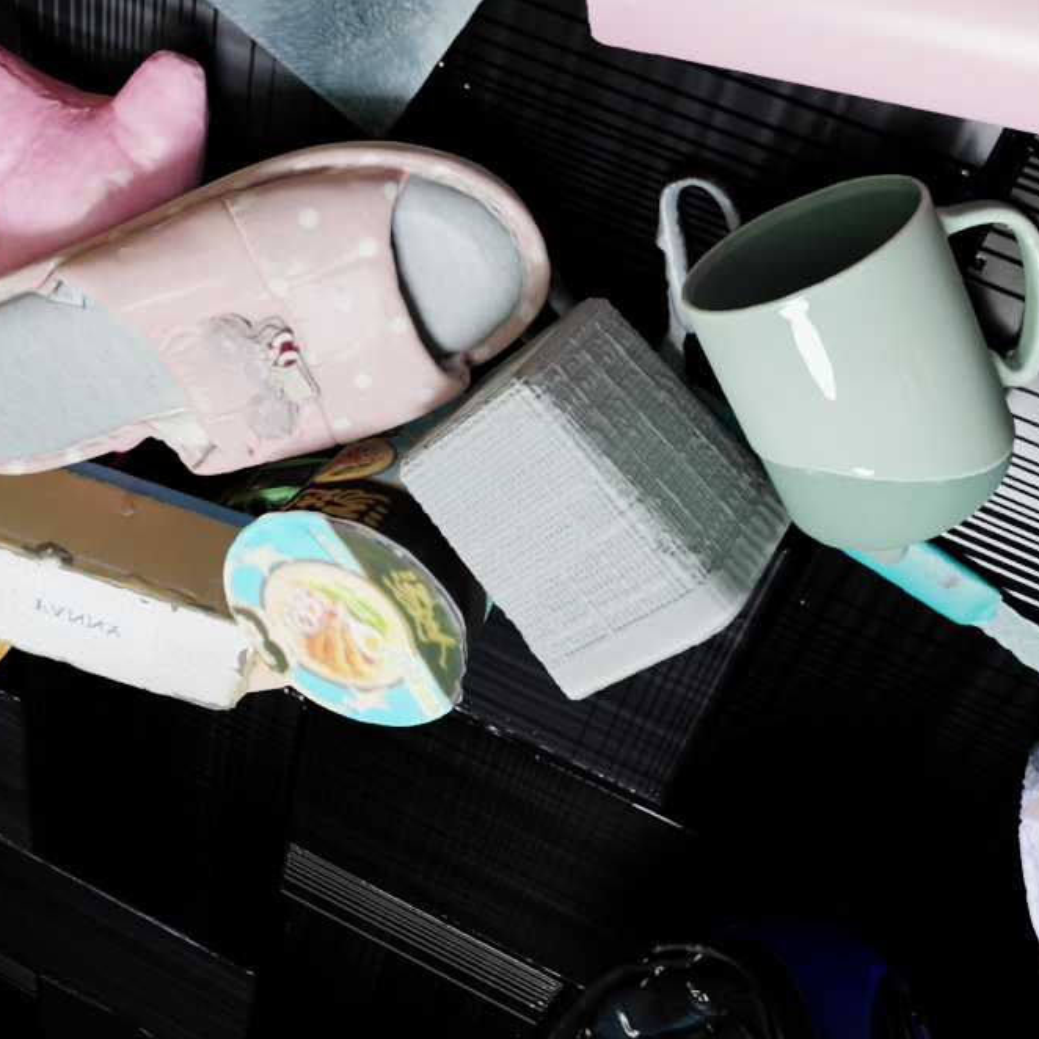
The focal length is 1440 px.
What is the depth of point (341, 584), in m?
0.56
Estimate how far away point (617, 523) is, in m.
0.50
